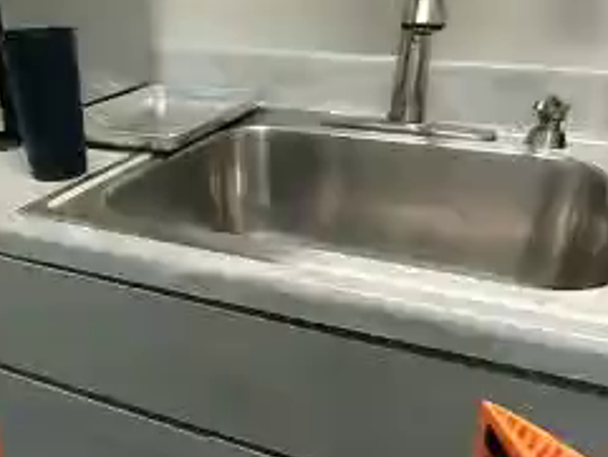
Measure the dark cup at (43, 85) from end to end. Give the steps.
Physical span ≈ 16.0 cm
Endpoints: (38, 27), (53, 178)
Span in pixels = √((53 − 38)² + (178 − 27)²) = 152 px
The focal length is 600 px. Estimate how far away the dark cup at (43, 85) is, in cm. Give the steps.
Depth = focal length × physical span / span in pixels = 600 × 16.0 / 152 = 63.2 cm
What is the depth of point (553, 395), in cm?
42.0
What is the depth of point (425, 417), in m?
0.47
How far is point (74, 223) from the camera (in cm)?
58.5
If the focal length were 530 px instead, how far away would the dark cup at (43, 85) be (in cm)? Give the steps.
Depth = focal length × physical span / span in pixels = 530 × 16.0 / 152 = 55.8 cm
